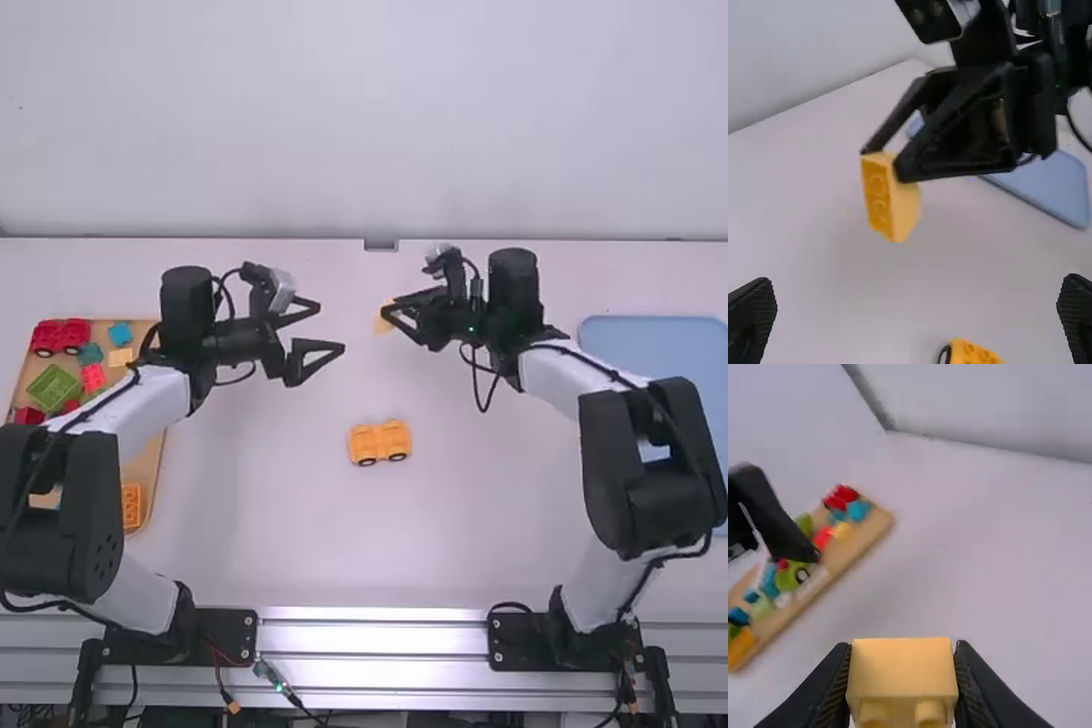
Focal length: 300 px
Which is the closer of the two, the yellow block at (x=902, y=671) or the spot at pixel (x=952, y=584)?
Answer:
The yellow block at (x=902, y=671)
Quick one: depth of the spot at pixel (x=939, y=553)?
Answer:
0.399 m
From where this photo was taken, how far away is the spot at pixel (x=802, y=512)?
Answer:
0.767 m
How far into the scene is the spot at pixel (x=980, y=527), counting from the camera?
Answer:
0.392 m
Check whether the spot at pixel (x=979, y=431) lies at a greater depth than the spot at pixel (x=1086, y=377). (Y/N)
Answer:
Y
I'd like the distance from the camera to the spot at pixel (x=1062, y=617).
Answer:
0.265 m
